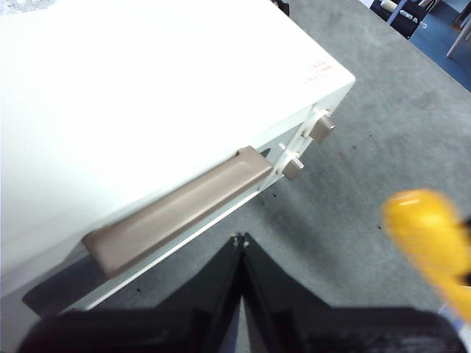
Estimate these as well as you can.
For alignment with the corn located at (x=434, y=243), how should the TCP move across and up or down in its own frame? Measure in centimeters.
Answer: right by 13.1 centimeters; down by 5.2 centimeters
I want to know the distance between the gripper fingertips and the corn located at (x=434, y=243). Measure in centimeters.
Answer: 17.0 centimeters
